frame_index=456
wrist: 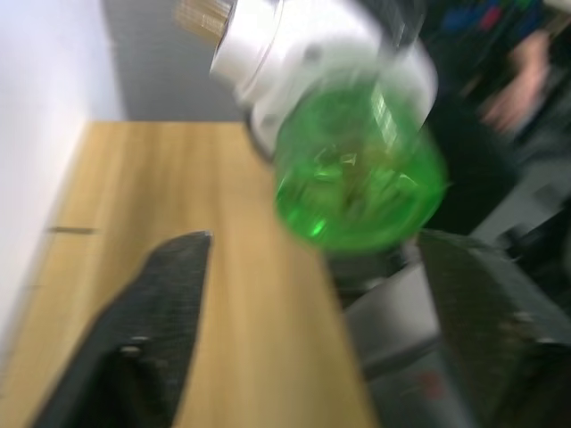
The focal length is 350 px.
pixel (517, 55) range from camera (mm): 832
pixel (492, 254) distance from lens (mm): 75
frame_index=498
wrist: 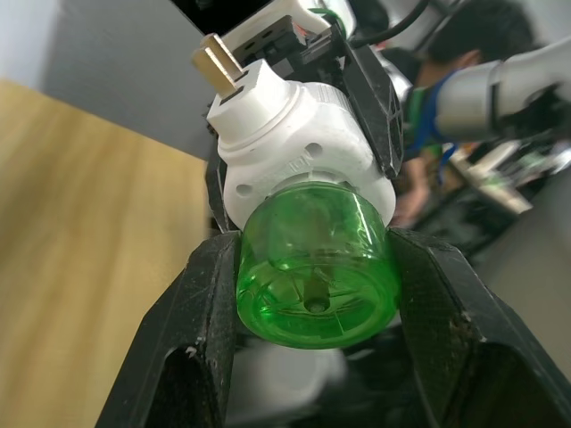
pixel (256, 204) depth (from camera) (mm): 112
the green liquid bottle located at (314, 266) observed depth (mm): 84
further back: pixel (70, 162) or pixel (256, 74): pixel (70, 162)
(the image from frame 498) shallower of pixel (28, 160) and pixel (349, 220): pixel (349, 220)
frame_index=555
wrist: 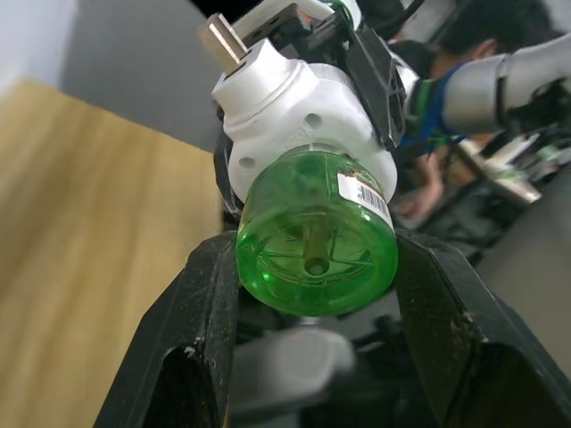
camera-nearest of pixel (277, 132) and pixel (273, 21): pixel (277, 132)
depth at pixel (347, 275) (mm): 93
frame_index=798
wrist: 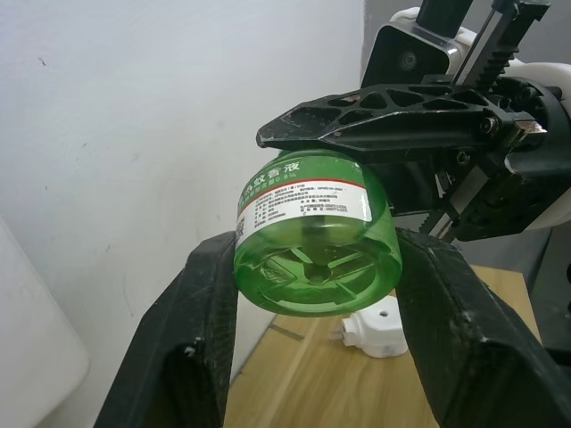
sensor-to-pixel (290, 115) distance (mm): 94
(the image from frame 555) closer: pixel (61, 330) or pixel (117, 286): pixel (61, 330)
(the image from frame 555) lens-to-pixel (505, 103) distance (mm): 268
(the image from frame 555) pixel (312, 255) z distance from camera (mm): 91
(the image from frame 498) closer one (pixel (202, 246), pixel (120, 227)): pixel (202, 246)
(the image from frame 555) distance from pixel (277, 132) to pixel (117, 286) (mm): 328
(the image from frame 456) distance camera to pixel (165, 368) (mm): 61
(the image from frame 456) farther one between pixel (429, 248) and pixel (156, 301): pixel (429, 248)
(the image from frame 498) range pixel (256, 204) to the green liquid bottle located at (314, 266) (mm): 36
